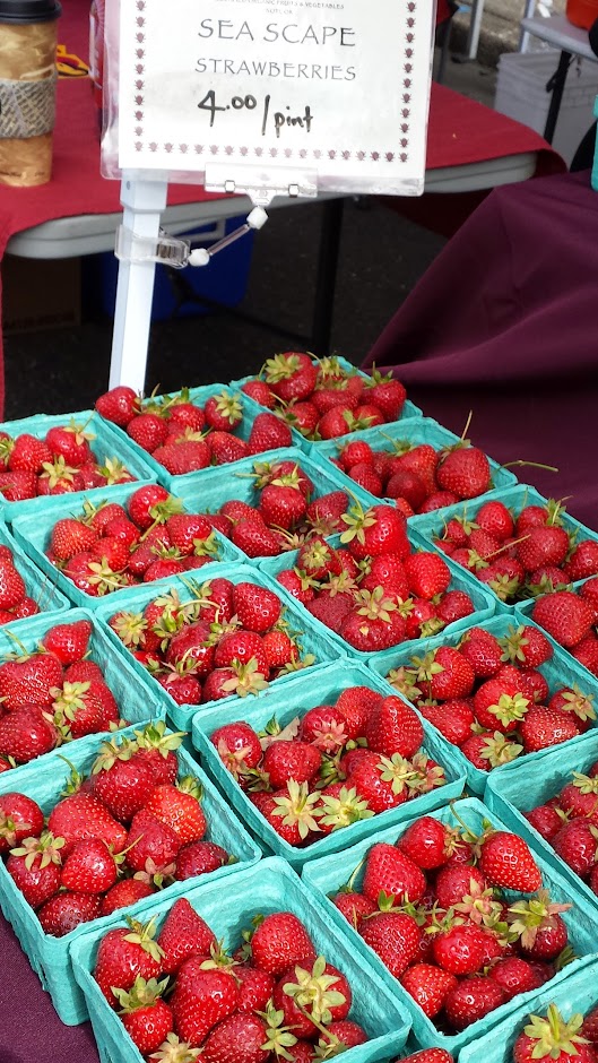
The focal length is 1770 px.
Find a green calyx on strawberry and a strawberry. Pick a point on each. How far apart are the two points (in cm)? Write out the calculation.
Green calyx on strawberry: pixel (314, 992), depth ~ 75.6 cm
Strawberry: pixel (201, 999), depth ~ 74.7 cm
Difference across the image ~ 4.8 cm
Depth difference = 75.6 - 74.7 = 0.9 cm
Straight-line distance = sqrt(difference across the image**2 + depth difference**2) = sqrt(4.8**2 + 0.9**2) = 4.9 cm
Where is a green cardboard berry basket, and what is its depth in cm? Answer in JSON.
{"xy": [287, 713], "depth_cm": 93.5}
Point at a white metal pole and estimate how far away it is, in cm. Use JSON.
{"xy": [135, 283], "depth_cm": 112.8}
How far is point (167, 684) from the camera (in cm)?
92.3
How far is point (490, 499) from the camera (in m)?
1.13
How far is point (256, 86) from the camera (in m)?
1.03
